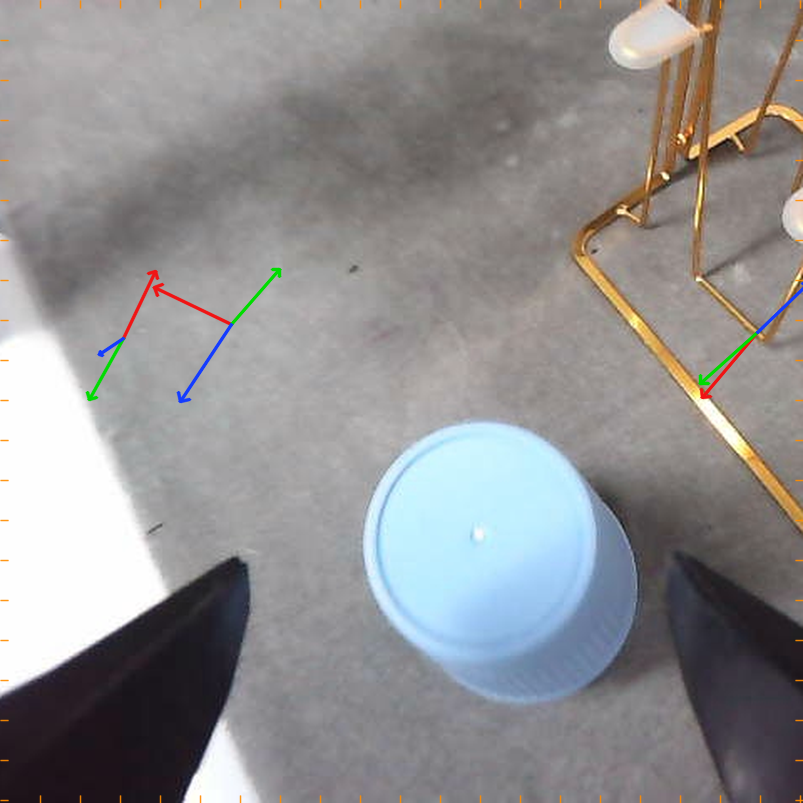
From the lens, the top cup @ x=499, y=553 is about 0.179 m away.
